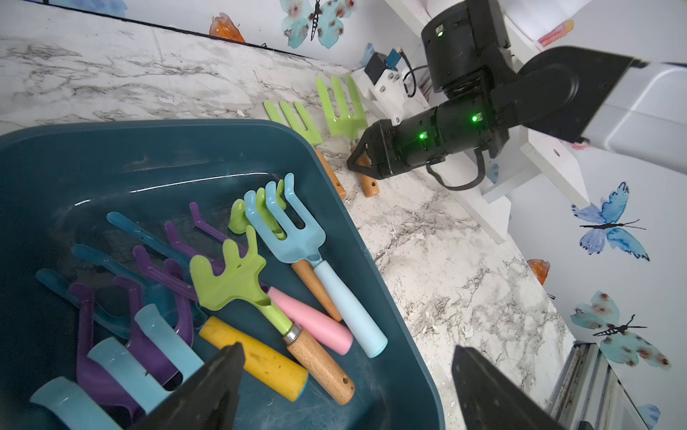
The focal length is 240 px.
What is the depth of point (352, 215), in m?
0.364
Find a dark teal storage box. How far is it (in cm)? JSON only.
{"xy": [70, 165], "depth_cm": 18.8}
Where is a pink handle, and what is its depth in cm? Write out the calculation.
Position in the image: (332, 333)
Opposite edges: (269, 296), (351, 345)
Size in pixels = √((351 − 269)² + (345 − 296)²) = 96 px
Physical size ≈ 9.6 cm
Distance from the camera = focal length × physical size / size in pixels = 240 × 9.6 / 96 = 24.0 cm
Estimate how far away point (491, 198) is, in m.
0.545
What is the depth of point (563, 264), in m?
0.557
